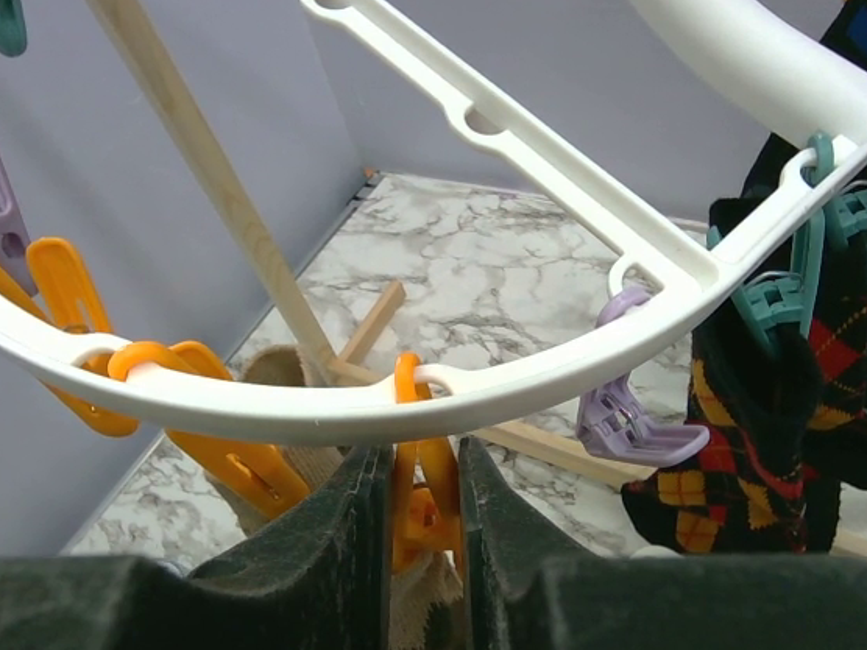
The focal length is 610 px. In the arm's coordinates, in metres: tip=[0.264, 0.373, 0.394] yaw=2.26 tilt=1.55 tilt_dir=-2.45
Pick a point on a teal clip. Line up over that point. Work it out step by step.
Teal clip: at (866, 209)
Going straight down, the gripper lands at: (425, 453)
Error right in the picture ~ 0.149 m
Error up in the picture ~ 0.097 m
Picture right, in the arm's axes = (cos(yaw), sin(yaw)) = (cos(2.26), sin(2.26)) = (-0.636, 0.772)
Picture up, in the arm's axes = (-sin(yaw), cos(yaw)) = (-0.772, -0.636)
Move = error right * picture right + error up * picture up = 0.149 * (-0.636, 0.772) + 0.097 * (-0.772, -0.636) = (-0.170, 0.053) m
Target = tip + move = (0.264, 0.373) + (-0.170, 0.053) = (0.094, 0.426) m
Distance to move = sqrt((-0.170)**2 + 0.053**2) = 0.178 m
Already lined up (within 0.02 m)? 0.178 >= 0.02, so no
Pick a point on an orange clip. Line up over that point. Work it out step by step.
Orange clip: at (254, 469)
Going straight down, the gripper lands at: (425, 453)
Error right in the picture ~ -0.046 m
Error up in the picture ~ 0.003 m
Picture right, in the arm's axes = (cos(yaw), sin(yaw)) = (cos(2.26), sin(2.26)) = (-0.636, 0.772)
Picture up, in the arm's axes = (-sin(yaw), cos(yaw)) = (-0.772, -0.636)
Move = error right * picture right + error up * picture up = -0.046 * (-0.636, 0.772) + 0.003 * (-0.772, -0.636) = (0.027, -0.037) m
Target = tip + move = (0.264, 0.373) + (0.027, -0.037) = (0.291, 0.336) m
Distance to move = sqrt(0.027**2 + (-0.037)**2) = 0.046 m
Already lined up (within 0.02 m)? 0.046 >= 0.02, so no
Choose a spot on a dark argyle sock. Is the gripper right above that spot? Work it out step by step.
Dark argyle sock: at (733, 498)
Going straight down, the gripper lands at: (425, 453)
Error right in the picture ~ 0.119 m
Error up in the picture ~ 0.072 m (measured in the arm's xy plane; from this camera angle, the point appears below the landing spot)
Picture right, in the arm's axes = (cos(yaw), sin(yaw)) = (cos(2.26), sin(2.26)) = (-0.636, 0.772)
Picture up, in the arm's axes = (-sin(yaw), cos(yaw)) = (-0.772, -0.636)
Move = error right * picture right + error up * picture up = 0.119 * (-0.636, 0.772) + 0.072 * (-0.772, -0.636) = (-0.131, 0.046) m
Target = tip + move = (0.264, 0.373) + (-0.131, 0.046) = (0.133, 0.419) m
Distance to move = sqrt((-0.131)**2 + 0.046**2) = 0.139 m
Lined up (within 0.02 m)? 0.139 >= 0.02, so no
